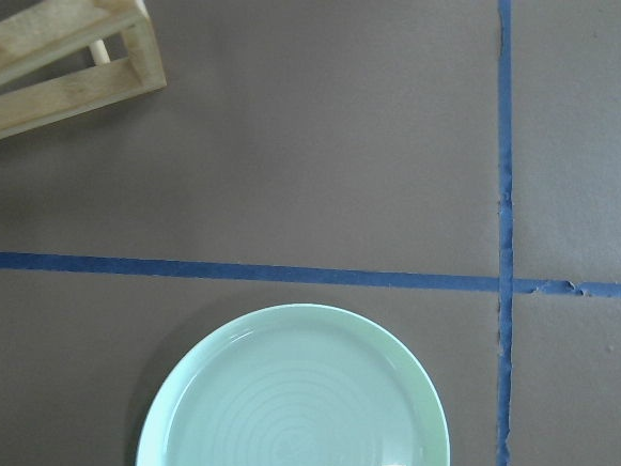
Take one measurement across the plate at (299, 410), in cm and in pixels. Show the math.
Physical size: about 18.1 cm
Opposite edges: (150, 408), (441, 408)
Size in pixels = 441 - 150 = 291 px
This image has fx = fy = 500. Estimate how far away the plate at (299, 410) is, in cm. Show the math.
Distance = focal length * physical size / size in pixels = 500 * 18.1 / 291 = 31.1 cm
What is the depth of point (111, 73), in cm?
29.9
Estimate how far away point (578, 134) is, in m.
0.359
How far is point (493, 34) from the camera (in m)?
0.355
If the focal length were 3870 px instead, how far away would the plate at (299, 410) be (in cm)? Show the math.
Distance = focal length * physical size / size in pixels = 3870 * 18.1 / 291 = 240.7 cm
